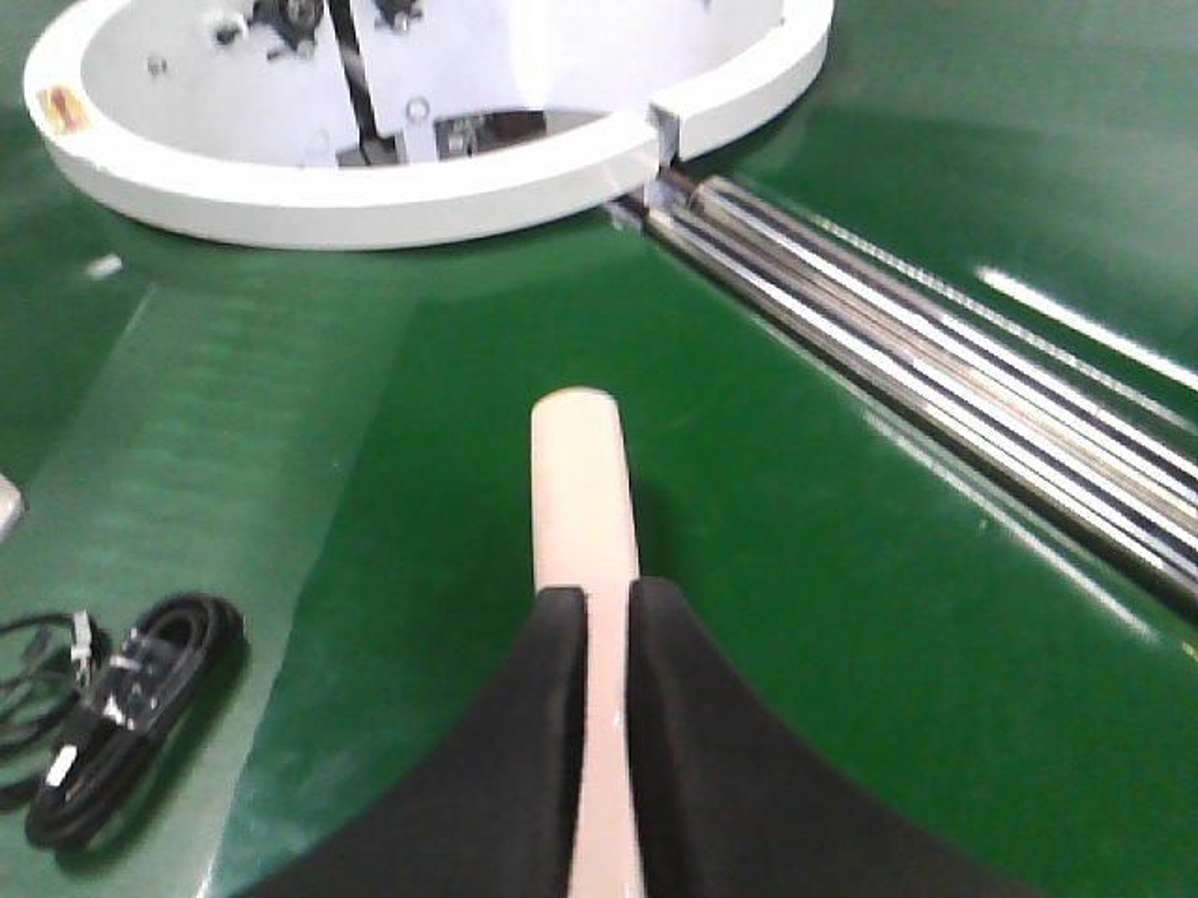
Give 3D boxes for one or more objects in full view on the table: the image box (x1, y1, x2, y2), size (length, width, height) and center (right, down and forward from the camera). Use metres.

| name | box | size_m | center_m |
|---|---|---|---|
| black cable bundle | [26, 591, 241, 847] | [0.099, 0.032, 0.024] | [-0.173, 0.101, 0.354] |

